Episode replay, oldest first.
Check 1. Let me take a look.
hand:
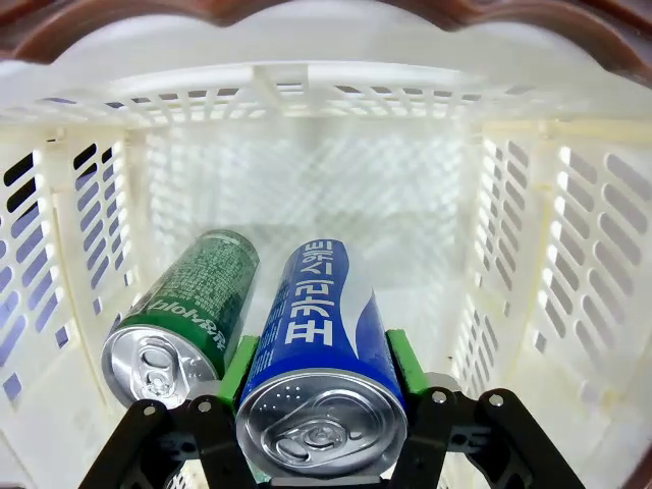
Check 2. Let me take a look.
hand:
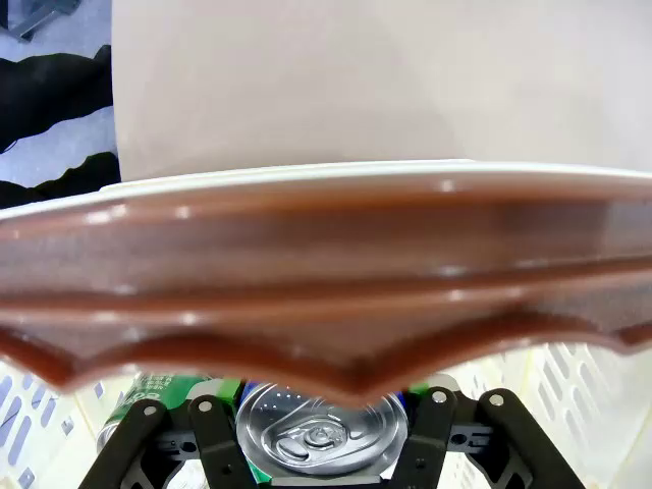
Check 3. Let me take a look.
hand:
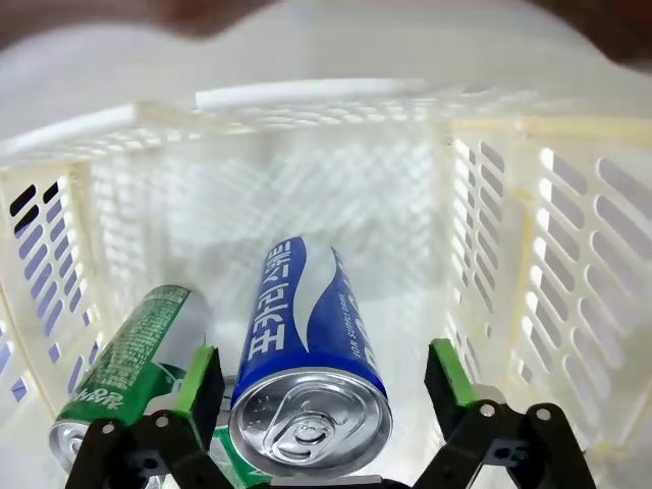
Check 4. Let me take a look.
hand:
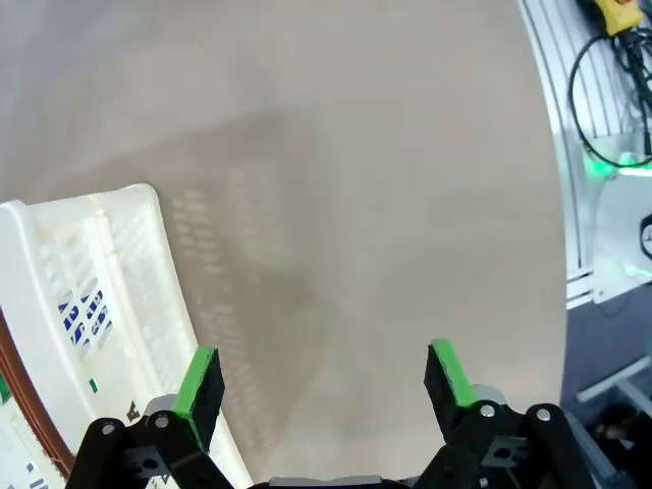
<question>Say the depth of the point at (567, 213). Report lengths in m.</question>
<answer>0.421 metres</answer>
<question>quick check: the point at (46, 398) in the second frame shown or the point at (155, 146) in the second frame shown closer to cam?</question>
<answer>the point at (46, 398) in the second frame shown</answer>
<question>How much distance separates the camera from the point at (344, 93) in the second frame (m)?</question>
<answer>0.208 metres</answer>
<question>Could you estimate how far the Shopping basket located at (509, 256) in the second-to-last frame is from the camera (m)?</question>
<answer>0.149 metres</answer>
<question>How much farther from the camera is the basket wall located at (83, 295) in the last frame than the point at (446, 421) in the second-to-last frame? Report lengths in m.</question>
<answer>0.088 metres</answer>
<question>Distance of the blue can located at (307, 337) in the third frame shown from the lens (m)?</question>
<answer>0.114 metres</answer>
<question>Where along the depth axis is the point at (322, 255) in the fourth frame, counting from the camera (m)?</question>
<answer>0.313 metres</answer>
